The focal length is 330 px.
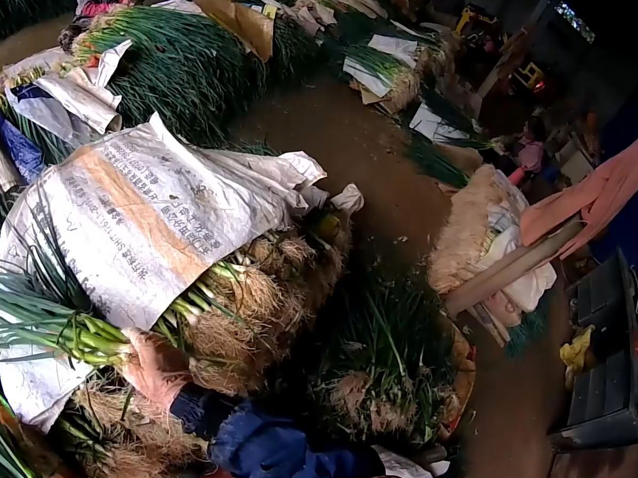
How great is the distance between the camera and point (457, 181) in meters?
2.591

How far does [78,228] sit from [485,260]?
5.836 ft

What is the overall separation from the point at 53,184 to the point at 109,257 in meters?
0.296

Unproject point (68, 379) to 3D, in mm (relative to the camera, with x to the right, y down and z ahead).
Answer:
(-474, 282, 458)

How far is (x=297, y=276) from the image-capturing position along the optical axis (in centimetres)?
70.6

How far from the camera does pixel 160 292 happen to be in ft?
1.710

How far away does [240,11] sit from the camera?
188.2cm

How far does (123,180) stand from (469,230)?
172.1 cm

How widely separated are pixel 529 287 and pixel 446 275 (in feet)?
1.713

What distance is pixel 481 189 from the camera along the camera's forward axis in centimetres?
213.1

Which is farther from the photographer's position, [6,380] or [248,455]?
[6,380]

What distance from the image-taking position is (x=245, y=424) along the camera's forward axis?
1.040 feet

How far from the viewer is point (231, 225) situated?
647mm

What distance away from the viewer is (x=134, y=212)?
59.3 centimetres

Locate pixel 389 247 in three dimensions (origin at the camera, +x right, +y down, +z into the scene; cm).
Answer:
(41.4, 4.8, 189.6)

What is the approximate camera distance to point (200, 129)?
161.8 cm

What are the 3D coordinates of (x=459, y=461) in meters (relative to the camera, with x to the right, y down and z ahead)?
(0.811, 1.121, 1.315)

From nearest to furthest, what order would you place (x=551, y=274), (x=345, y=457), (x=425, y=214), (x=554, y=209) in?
1. (x=345, y=457)
2. (x=554, y=209)
3. (x=551, y=274)
4. (x=425, y=214)

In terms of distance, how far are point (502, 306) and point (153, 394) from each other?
6.179 feet

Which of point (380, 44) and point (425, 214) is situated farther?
point (380, 44)

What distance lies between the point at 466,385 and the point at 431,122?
7.392ft

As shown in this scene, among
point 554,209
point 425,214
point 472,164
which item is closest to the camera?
point 554,209
